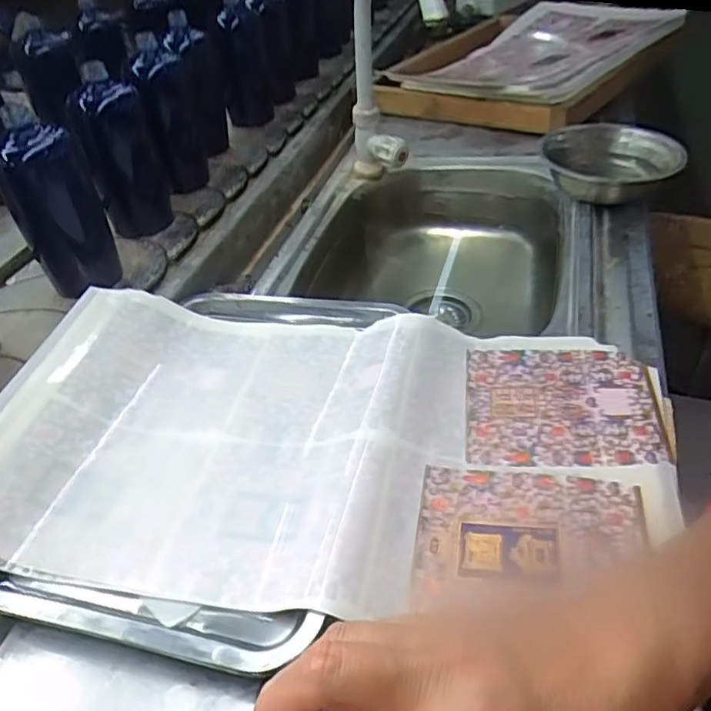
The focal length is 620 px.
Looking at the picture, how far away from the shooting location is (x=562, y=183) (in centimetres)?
72.6

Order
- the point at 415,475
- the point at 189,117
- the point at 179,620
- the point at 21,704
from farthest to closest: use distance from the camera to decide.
1. the point at 189,117
2. the point at 415,475
3. the point at 179,620
4. the point at 21,704

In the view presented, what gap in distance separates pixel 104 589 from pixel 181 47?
0.786m

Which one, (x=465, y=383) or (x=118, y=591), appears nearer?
(x=118, y=591)

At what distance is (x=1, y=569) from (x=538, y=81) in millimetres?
862

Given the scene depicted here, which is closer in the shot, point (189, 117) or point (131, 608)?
point (131, 608)

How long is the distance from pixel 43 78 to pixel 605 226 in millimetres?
858

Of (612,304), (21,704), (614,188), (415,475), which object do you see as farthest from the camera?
(614,188)

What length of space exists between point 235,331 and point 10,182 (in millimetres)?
257

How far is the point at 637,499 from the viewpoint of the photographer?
1.360ft

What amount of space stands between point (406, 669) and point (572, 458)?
0.282 metres

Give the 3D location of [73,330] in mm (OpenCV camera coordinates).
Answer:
(-256, -23, 564)

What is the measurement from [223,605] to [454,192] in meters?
0.723

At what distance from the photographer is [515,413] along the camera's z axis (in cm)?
49.1

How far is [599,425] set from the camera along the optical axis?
46.8cm

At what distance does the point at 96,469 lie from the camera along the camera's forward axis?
0.494 m

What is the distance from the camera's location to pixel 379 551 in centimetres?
40.3

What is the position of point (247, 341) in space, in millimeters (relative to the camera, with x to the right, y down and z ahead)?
(-106, -14, 608)

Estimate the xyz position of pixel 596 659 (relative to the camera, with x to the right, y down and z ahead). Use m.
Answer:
(0.082, 0.103, 0.210)

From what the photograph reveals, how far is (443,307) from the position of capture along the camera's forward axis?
0.773 m

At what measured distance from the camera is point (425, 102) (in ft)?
3.613

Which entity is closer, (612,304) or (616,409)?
(616,409)

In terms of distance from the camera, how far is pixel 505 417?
0.488m
